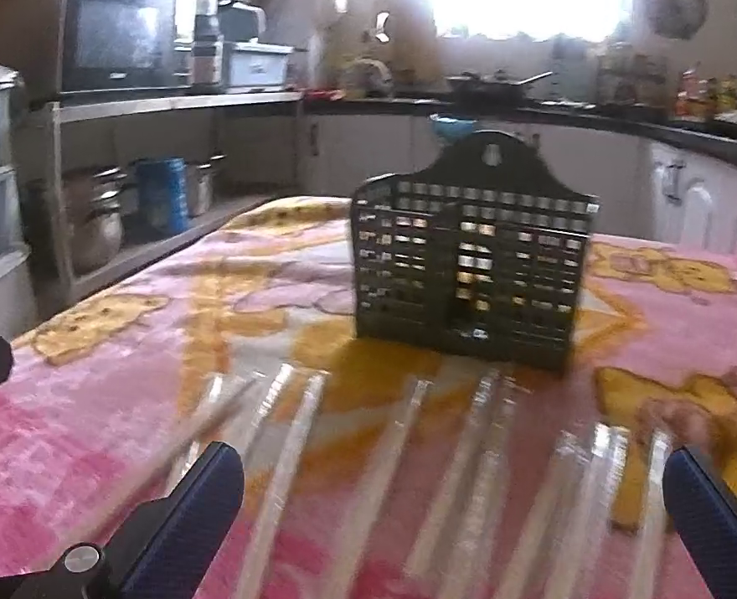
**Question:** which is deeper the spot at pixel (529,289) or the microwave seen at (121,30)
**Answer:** The microwave seen at (121,30)

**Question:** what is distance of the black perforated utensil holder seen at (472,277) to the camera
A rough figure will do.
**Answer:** 0.36 metres

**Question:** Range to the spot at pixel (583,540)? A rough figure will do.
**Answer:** 0.21 metres

